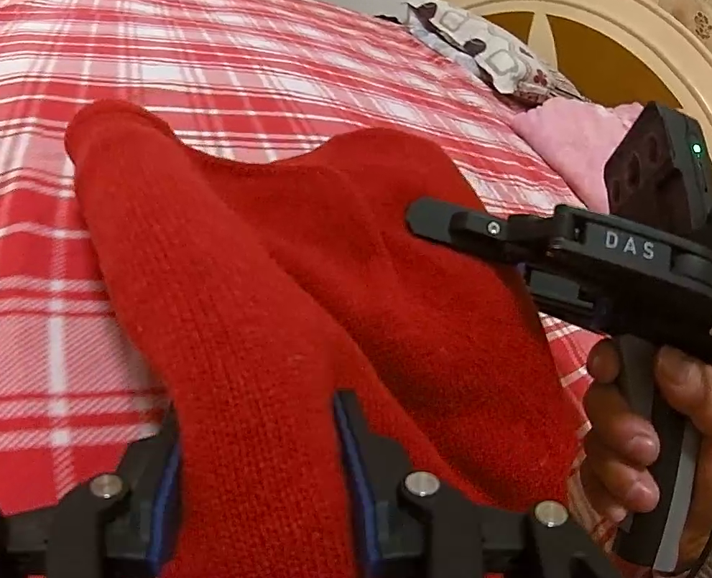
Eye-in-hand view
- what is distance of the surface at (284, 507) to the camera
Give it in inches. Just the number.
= 3.3
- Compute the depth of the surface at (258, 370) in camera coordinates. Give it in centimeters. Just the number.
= 10.0
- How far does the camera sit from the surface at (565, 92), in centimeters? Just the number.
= 105.7
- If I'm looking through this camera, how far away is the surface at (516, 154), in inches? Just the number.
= 27.4
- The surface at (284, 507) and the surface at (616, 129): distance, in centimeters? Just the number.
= 98.9
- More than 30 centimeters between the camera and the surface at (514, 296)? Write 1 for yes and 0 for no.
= 0
